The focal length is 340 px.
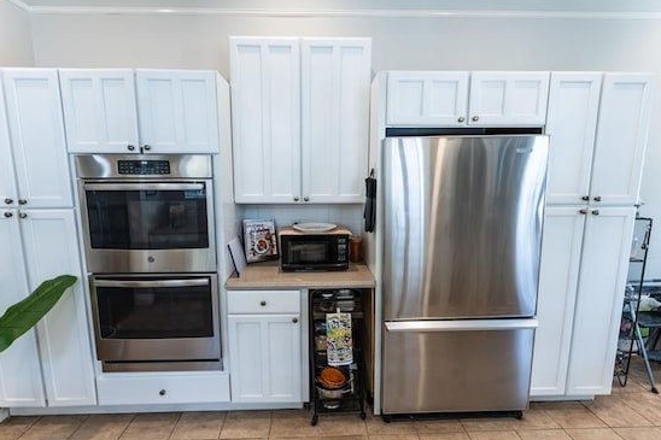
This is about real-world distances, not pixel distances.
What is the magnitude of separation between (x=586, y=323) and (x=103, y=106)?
3.09 m

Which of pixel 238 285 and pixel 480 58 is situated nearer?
pixel 238 285

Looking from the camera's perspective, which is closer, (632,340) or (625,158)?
(625,158)

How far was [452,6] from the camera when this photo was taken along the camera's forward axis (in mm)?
2403

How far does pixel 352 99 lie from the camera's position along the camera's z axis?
6.96 feet

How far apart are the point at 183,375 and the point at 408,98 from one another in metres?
2.09

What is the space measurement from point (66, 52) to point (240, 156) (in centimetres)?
148

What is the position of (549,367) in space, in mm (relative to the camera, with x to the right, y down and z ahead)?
(1361, 921, 2178)

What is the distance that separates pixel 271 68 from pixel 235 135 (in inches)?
18.5

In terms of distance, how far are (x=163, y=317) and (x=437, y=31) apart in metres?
2.63

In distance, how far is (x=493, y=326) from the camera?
2.01 m

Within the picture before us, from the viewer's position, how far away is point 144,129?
1783 millimetres

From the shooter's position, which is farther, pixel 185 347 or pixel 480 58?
pixel 480 58

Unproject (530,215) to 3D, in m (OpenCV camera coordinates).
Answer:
(1.11, -0.03, 1.95)

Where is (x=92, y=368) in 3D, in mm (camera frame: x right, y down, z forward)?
(-1427, 886, 1933)

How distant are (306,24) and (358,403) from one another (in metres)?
2.54

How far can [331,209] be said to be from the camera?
2521 millimetres

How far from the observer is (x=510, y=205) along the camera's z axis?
192 centimetres

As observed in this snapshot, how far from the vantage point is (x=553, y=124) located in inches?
77.3

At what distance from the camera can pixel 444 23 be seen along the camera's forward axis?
2419 millimetres

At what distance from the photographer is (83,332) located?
190 centimetres
